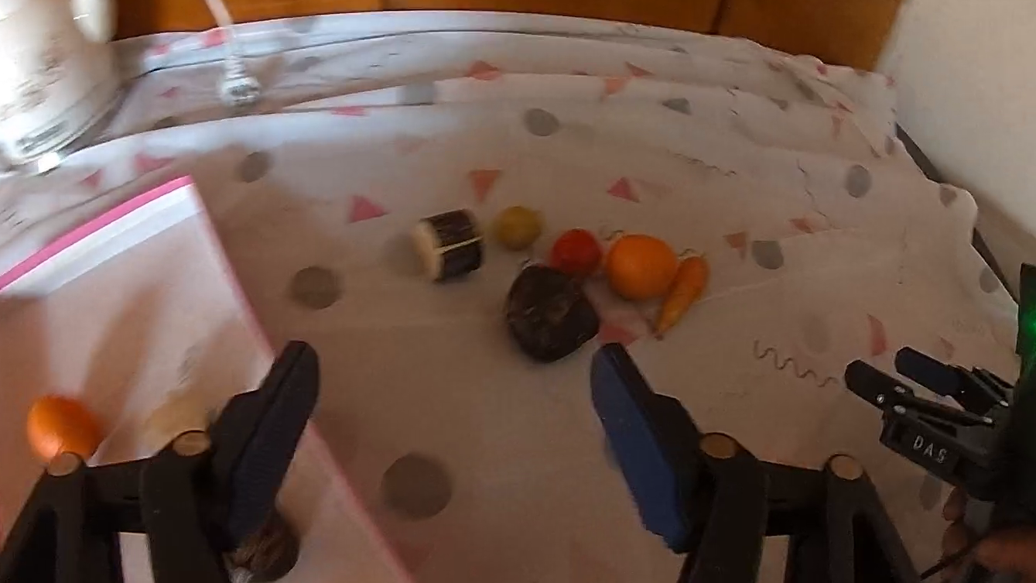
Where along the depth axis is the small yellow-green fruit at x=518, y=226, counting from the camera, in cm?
27.7

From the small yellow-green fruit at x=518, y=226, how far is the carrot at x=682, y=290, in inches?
4.2

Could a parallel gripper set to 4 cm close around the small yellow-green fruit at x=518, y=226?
yes

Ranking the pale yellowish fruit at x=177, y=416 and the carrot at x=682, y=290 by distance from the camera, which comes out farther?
carrot

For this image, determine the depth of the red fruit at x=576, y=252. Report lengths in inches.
10.4

